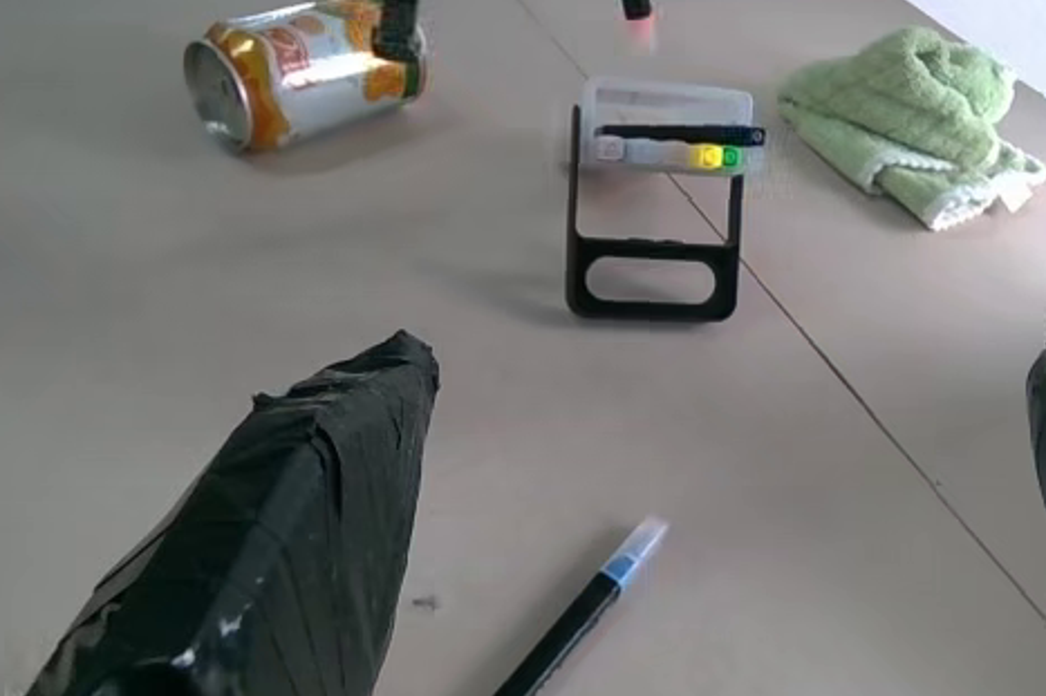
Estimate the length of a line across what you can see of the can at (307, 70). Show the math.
Physical span ≈ 6.0 cm
Edge pixels: (293, 8), (321, 132)
Span in pixels = √((321 - 293)² + (132 - 8)²) = 127 px
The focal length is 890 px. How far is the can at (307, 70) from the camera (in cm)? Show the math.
Distance from the camera = focal length · physical span / span in pixels = 890 · 6.0 / 127 = 42.0 cm
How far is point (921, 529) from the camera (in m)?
0.333
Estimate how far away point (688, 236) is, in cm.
44.8
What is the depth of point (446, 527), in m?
0.299
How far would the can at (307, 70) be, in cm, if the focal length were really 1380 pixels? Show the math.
Distance from the camera = focal length · physical span / span in pixels = 1380 · 6.0 / 127 = 65.2 cm
